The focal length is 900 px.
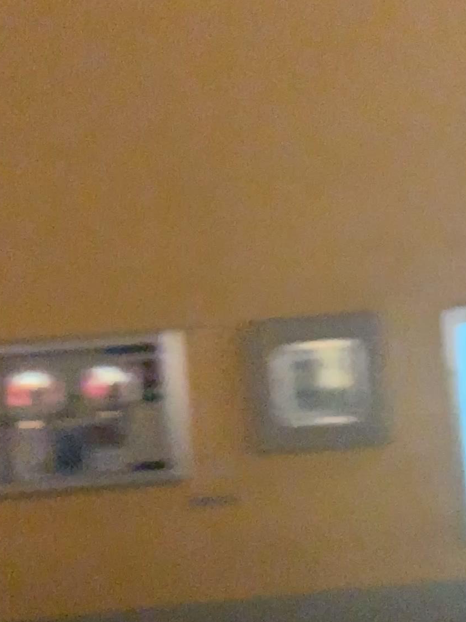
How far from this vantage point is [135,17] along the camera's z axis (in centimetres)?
495

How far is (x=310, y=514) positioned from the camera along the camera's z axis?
189 inches

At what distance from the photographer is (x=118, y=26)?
494 cm

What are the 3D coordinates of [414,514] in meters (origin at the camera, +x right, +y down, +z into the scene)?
(0.98, 1.10, 4.82)

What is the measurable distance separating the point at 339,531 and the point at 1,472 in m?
1.82

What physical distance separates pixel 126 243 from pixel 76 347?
0.61 m

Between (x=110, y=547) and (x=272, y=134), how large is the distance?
2.37 meters

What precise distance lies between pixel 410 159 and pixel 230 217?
1036 mm

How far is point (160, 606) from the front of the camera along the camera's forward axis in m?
4.74

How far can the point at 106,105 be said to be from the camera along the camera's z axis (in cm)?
488

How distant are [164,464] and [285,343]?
2.98 ft

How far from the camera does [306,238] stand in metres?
4.89

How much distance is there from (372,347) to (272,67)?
1.61 meters

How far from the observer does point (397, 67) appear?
5.05 metres

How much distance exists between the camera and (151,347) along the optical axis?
479cm

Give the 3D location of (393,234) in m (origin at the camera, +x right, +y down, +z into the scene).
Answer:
(0.87, -0.41, 4.92)

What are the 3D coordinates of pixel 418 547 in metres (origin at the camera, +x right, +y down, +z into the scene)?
(1.01, 1.28, 4.82)

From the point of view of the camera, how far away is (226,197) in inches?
192
